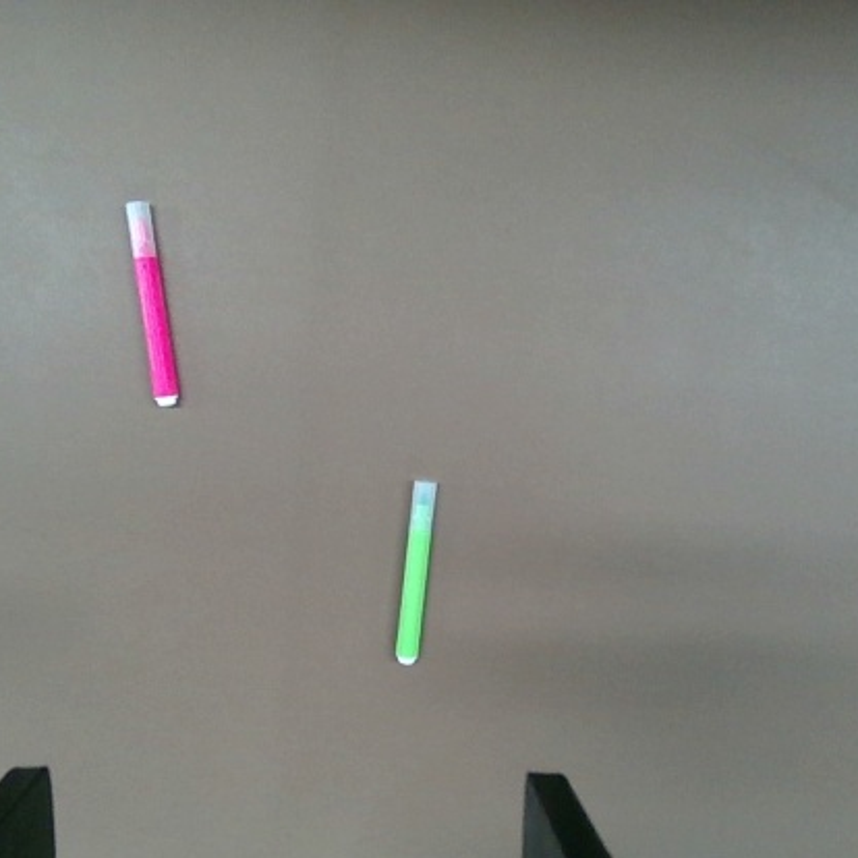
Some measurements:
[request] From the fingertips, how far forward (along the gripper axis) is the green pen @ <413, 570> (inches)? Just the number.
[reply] 15.8
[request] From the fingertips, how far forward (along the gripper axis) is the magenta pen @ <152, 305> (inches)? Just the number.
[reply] 15.4
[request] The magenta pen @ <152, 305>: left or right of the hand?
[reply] left
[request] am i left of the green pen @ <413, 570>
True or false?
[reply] True
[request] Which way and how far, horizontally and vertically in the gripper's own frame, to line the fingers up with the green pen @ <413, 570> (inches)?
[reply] 2.3 right, 1.4 down
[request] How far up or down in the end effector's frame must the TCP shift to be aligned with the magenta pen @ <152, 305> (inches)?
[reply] 5.7 up
